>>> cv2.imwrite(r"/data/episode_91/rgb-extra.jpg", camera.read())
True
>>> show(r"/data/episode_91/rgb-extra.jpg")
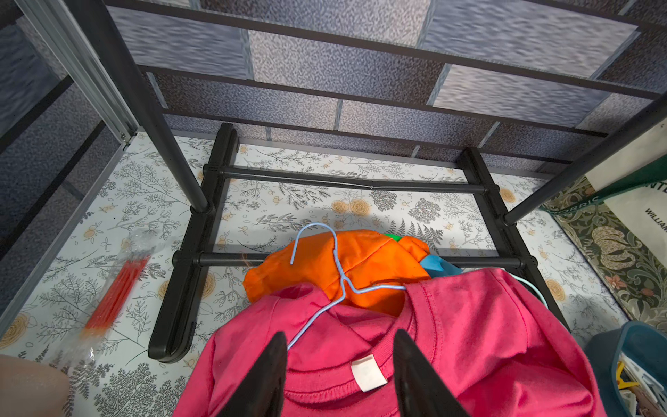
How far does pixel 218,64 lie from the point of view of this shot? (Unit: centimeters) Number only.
41.9
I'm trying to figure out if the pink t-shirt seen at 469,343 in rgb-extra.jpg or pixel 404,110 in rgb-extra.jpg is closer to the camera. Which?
pink t-shirt seen at 469,343 in rgb-extra.jpg
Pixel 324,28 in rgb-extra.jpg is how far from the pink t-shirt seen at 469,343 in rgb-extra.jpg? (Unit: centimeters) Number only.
45.2
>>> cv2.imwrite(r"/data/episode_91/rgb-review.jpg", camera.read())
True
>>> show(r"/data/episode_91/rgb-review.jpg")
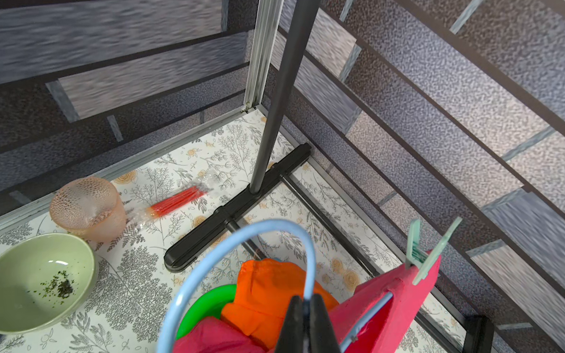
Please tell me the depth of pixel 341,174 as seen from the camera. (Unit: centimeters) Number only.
62.5
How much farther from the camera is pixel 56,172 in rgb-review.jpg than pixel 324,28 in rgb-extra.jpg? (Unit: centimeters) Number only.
9.7
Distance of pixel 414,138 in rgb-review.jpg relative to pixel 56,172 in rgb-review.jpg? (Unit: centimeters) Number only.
66.8
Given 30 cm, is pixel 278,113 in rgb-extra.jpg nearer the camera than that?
No.
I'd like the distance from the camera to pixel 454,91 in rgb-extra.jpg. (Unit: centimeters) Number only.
46.6
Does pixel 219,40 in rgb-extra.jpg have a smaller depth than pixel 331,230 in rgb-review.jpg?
Yes.
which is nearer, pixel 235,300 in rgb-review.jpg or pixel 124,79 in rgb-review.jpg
pixel 235,300 in rgb-review.jpg
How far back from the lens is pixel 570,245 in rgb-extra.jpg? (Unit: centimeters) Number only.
49.5
